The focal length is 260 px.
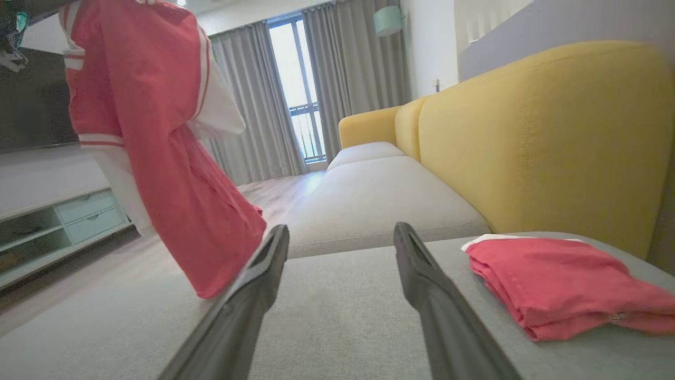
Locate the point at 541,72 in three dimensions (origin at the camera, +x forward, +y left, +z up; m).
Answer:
(0.479, -0.390, 0.266)

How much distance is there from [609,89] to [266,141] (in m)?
3.86

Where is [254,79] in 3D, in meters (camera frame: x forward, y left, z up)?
(3.625, 1.164, 1.851)

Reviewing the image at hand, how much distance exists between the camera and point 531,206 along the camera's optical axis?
539 millimetres

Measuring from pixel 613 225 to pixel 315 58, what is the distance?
3711 mm

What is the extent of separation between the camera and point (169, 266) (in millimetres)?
1569

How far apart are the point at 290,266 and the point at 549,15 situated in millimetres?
1084

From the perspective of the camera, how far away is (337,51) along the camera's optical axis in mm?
3399

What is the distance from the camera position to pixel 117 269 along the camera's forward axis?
1.66m

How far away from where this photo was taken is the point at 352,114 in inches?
142.31

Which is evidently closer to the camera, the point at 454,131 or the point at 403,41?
the point at 454,131

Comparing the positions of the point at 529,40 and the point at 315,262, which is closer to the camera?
the point at 315,262

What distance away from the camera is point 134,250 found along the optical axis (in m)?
1.95

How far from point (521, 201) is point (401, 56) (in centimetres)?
345.1

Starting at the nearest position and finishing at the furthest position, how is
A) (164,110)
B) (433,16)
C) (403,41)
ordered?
1. (164,110)
2. (433,16)
3. (403,41)

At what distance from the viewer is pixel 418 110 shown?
1587 millimetres

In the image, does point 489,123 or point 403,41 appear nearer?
point 489,123

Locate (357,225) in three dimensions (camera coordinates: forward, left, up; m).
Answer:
(0.666, -0.051, -0.038)

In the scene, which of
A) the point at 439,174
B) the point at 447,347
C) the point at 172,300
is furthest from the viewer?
the point at 439,174

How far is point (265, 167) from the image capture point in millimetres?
3981

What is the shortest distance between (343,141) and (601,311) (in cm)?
279.5

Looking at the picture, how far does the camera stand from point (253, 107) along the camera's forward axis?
373.8 centimetres

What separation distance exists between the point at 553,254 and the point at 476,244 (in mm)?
84
